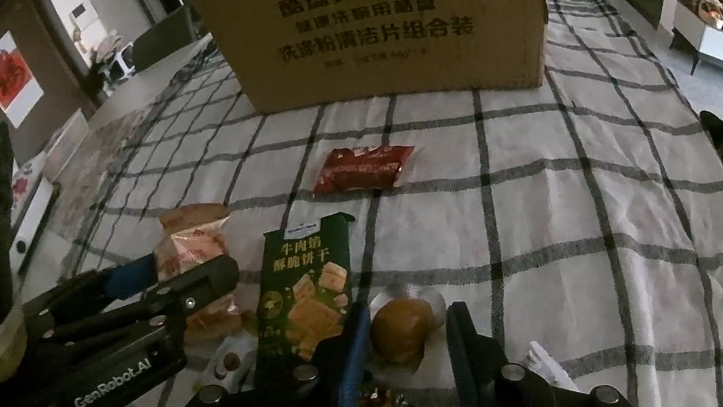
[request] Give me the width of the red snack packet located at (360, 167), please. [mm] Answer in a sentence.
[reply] A grasp on the red snack packet located at (360, 167) requires a jaw opening of about 23 mm.
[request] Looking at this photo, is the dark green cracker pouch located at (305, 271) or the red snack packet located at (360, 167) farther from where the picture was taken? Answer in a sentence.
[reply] Of the dark green cracker pouch located at (305, 271) and the red snack packet located at (360, 167), the camera is farther from the red snack packet.
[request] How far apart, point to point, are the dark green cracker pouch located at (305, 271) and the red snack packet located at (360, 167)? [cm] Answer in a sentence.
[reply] From the dark green cracker pouch located at (305, 271) to the red snack packet located at (360, 167) it is 6.2 cm.
